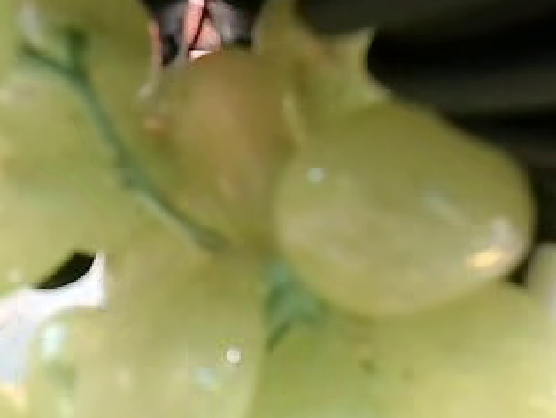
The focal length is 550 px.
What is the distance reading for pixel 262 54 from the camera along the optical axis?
8.3 cm

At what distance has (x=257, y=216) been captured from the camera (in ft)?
0.263

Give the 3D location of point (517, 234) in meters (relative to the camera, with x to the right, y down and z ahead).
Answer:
(0.027, 0.003, 0.069)

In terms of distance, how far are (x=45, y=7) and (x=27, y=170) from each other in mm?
19

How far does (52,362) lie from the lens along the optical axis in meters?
0.077

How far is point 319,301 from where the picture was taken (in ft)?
0.281

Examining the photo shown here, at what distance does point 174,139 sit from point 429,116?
0.114 feet

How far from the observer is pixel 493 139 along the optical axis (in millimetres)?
66

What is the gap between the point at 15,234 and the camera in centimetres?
6.7

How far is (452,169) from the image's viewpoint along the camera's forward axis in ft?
0.226

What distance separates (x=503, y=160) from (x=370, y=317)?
0.028m

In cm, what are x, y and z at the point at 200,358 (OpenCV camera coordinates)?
(-1.0, 1.9, 7.0)

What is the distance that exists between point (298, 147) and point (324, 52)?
1.2cm

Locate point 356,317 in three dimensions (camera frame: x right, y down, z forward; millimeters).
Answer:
(12, 16, 84)

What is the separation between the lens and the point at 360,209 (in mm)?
71

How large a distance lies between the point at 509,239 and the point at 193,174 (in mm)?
42

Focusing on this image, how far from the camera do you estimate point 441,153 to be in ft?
0.227
